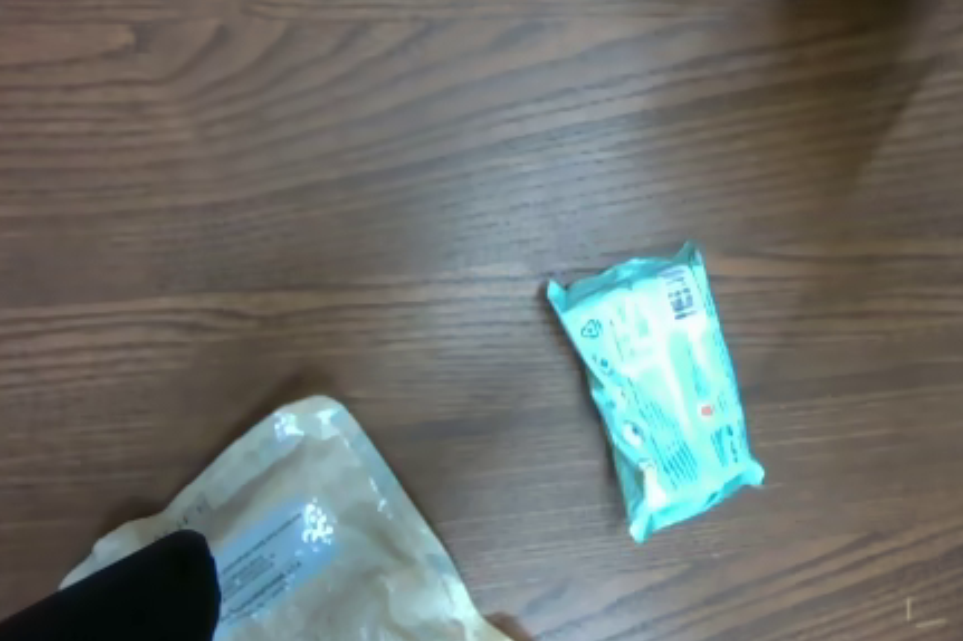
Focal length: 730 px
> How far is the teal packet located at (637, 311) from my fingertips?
My estimate: 25.4 cm.
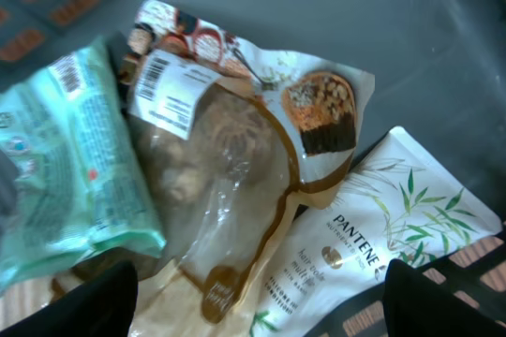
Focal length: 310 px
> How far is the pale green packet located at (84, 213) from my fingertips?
My estimate: 9.9 cm.
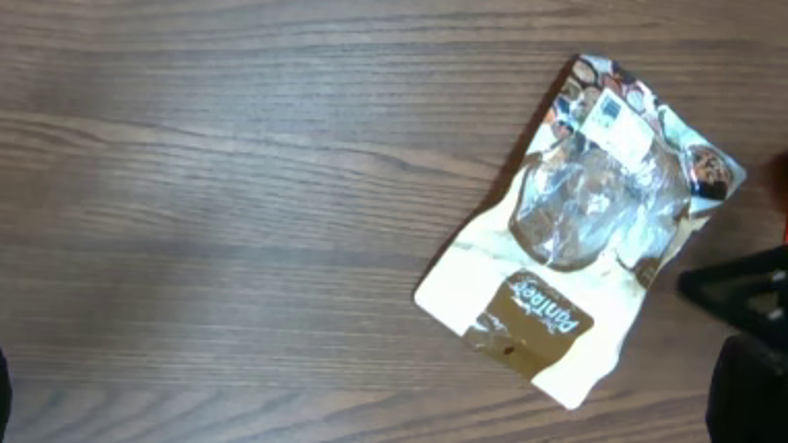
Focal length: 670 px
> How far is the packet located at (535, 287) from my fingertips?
My estimate: 41.9 cm.
